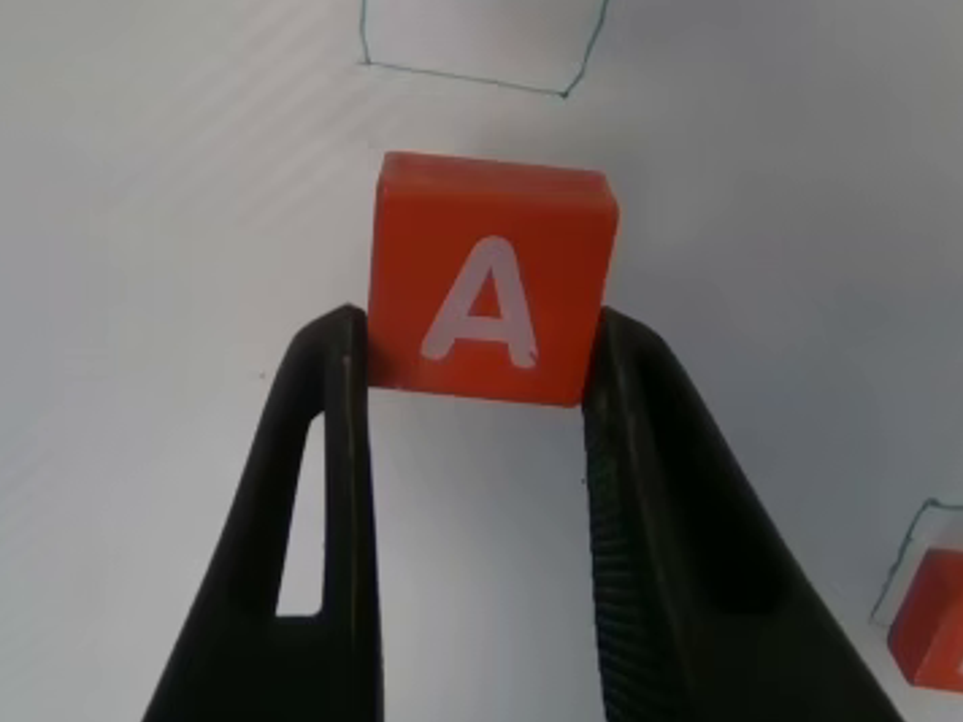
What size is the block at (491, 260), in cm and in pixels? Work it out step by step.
Real span ~ 3.1 cm
Edge pixels: (478, 394), (501, 163)
Span in pixels = sqrt((501 - 478)**2 + (394 - 163)**2) = 232 px
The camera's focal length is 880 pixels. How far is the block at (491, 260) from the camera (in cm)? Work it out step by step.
Distance from the camera = focal length * real span / span in pixels = 880 * 3.1 / 232 = 11.8 cm
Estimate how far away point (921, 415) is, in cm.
18.5
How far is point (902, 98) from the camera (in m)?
0.158
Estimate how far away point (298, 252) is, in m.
0.181
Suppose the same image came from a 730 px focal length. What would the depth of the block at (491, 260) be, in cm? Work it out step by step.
Distance from the camera = focal length * real span / span in pixels = 730 * 3.1 / 232 = 9.8 cm
